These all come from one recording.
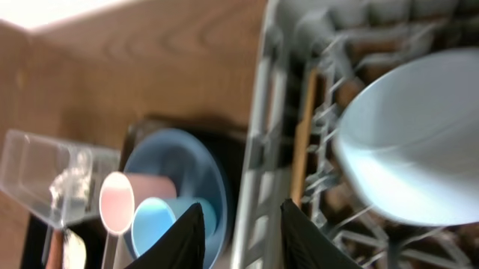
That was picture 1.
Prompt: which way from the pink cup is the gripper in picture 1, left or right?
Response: right

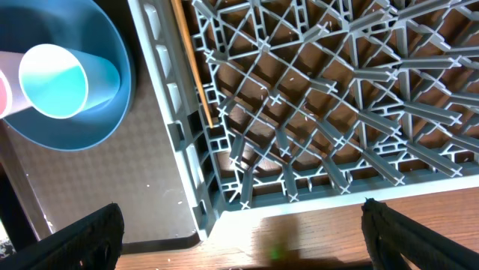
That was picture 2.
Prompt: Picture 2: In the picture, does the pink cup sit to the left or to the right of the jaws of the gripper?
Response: left

